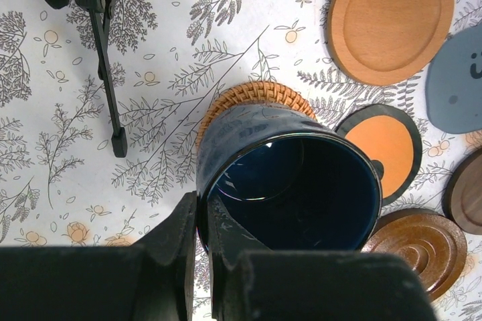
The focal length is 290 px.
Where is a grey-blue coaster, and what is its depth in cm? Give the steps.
Pixel: (458, 73)
Edges: (457, 34), (457, 133)
Size in the image = 133 - 34 = 99 px
Physical size ≈ 7.8 cm
Depth = focal length × physical size / size in the image = 290 × 7.8 / 99 = 22.8 cm
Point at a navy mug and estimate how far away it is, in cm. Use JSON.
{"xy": [292, 180], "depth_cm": 20.4}
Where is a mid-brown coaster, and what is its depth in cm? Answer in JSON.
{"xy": [268, 91], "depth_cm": 21.5}
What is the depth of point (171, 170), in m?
0.235
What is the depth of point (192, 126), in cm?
22.5
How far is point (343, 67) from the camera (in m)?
0.213
